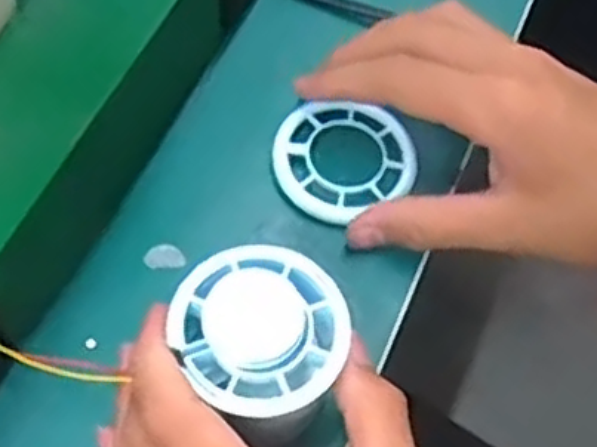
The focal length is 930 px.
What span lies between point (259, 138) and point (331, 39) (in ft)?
0.194

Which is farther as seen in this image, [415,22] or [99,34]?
[415,22]

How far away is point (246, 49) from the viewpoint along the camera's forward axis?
411mm

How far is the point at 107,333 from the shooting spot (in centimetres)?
33.5

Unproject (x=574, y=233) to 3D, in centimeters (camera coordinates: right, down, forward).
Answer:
(9.8, 0.3, 32.3)

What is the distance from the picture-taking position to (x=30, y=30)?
12.63 inches

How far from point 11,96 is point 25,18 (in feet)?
0.106

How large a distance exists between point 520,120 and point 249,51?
140 millimetres

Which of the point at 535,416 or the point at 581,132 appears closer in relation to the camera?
the point at 581,132

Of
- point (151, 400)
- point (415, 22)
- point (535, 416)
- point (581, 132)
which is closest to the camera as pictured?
point (151, 400)

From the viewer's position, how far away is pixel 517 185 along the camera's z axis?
32.6 centimetres

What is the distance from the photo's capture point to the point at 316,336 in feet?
0.942

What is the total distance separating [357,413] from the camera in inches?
11.30

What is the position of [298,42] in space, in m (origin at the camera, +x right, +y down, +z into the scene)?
(0.000, -0.079, 0.408)

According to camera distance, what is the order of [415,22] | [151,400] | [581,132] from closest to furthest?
1. [151,400]
2. [581,132]
3. [415,22]

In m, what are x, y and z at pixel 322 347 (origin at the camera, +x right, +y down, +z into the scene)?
(0.007, 0.038, 0.288)

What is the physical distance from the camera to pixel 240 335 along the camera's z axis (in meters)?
0.285

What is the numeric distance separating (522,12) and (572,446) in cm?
81.8

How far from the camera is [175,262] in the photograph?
0.351 metres

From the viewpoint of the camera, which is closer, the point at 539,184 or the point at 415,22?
the point at 539,184

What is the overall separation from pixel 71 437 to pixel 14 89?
121mm

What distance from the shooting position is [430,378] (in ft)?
3.706

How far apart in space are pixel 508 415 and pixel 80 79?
0.920 metres
